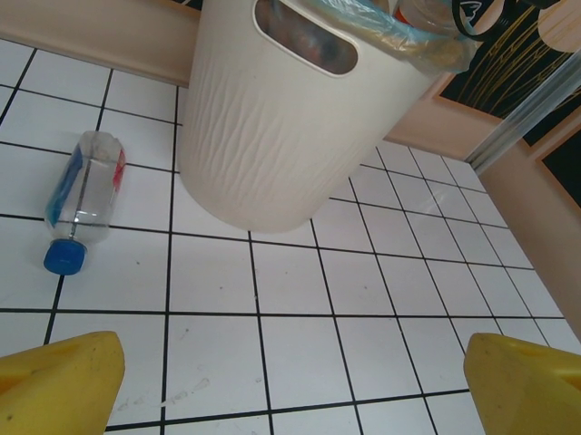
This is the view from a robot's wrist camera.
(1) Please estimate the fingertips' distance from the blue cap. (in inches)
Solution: 11.9
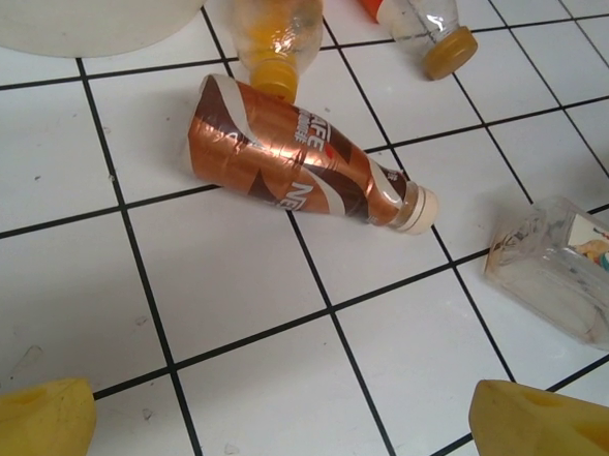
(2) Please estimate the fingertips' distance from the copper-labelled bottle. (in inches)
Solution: 6.1
